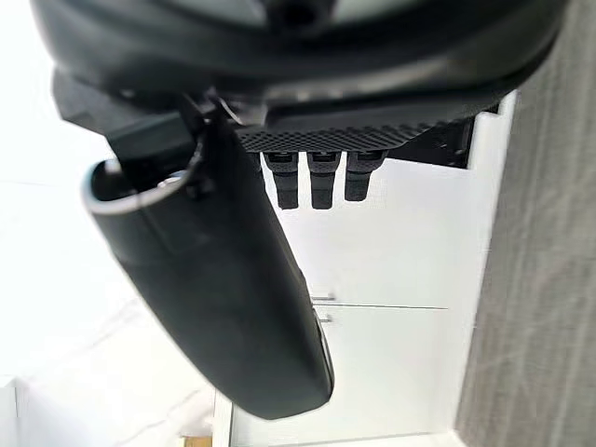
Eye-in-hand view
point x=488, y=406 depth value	807 mm.
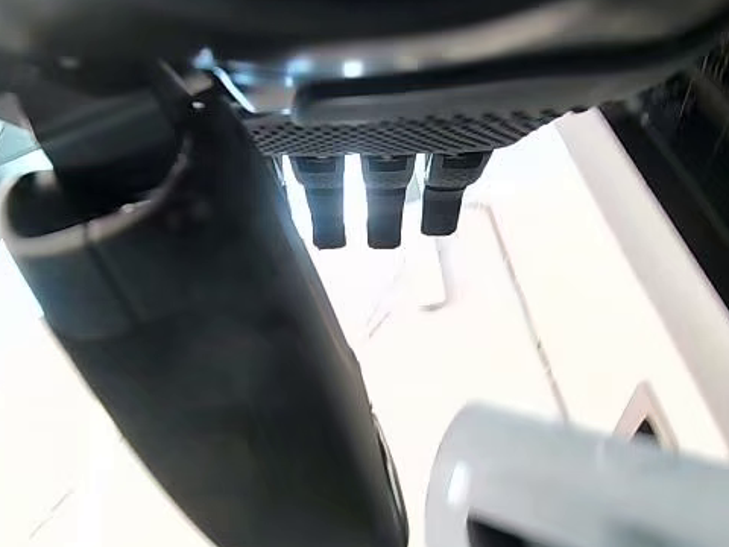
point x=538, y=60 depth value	52 mm.
